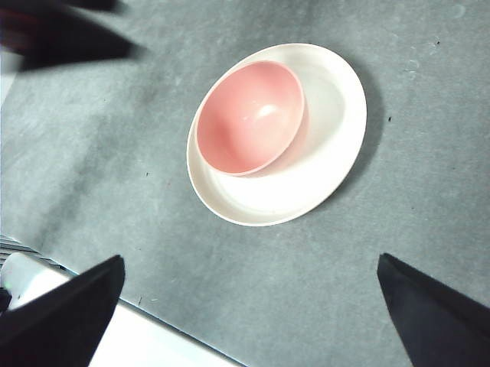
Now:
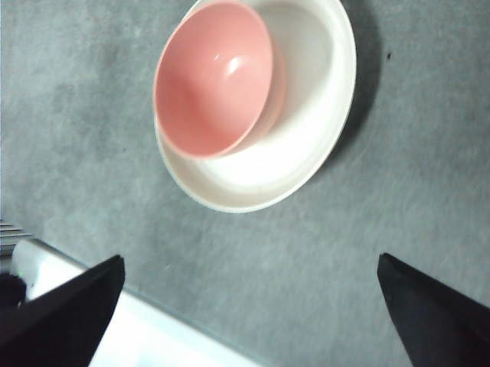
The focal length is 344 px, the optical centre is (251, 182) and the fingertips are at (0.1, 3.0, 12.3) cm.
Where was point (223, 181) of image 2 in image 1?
[240, 203]
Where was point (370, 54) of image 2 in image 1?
[375, 116]
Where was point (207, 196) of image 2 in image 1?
[224, 213]
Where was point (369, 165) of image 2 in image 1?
[370, 199]
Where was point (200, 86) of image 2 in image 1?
[233, 123]
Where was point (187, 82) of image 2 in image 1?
[223, 118]
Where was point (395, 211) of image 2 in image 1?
[390, 236]
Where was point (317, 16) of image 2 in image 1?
[334, 84]
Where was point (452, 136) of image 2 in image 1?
[437, 181]
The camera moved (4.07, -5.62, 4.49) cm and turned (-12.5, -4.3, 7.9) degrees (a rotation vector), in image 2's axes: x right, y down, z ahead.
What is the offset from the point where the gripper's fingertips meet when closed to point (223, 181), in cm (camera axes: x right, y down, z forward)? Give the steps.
Match in image 1: (240, 203)
Lens distortion: small
Without the rotation = (240, 203) rotated by (12.5, 4.3, -7.9) degrees = (264, 127)
Parallax in y = 127 - 181 = -54 px
Pixels from centre = 127 - 182 = -55 px
Depth = (focal length * move down - pixels from centre * move ahead) / parallax = (344 * (-5.62) - (-55) * 4.49) / (-54) = (-1933.28 - (-246.95)) / (-54) = -1686.33 / (-54) = 31.2 cm
Right of the camera = (x - centre x) * depth / focal length = (223 - 251) * 31.2 / 344 = -2.5 cm
Down from the camera = (y - centre y) * depth / focal length = (181 - 182) * 31.2 / 344 = -0.1 cm
From the fingertips = (right, down, depth) - fingertips = (-2.5, -0.1, 31.2) - (0.1, 3.0, 12.3) = (-2.6, -3.1, 18.9) cm
If I closed now, would that point be between the fingertips? no
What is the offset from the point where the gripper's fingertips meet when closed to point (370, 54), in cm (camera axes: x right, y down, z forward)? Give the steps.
Match in image 1: (375, 116)
Lens distortion: small
Without the rotation = (375, 116) rotated by (12.5, 4.3, -7.9) degrees = (399, 9)
Parallax in y = 9 - 54 = -45 px
Pixels from centre = 9 - 182 = -173 px
Depth = (focal length * move down - pixels from centre * move ahead) / parallax = (344 * (-5.62) - (-173) * 4.49) / (-45) = (-1933.28 - (-776.77)) / (-45) = -1156.51 / (-45) = 25.7 cm
Right of the camera = (x - centre x) * depth / focal length = (370 - 251) * 25.7 / 344 = 8.9 cm
Down from the camera = (y - centre y) * depth / focal length = (54 - 182) * 25.7 / 344 = -9.6 cm
From the fingertips = (right, down, depth) - fingertips = (8.9, -9.6, 25.7) - (0.1, 3.0, 12.3) = (8.8, -12.6, 13.4) cm
If I closed now, would that point be between the fingertips? no
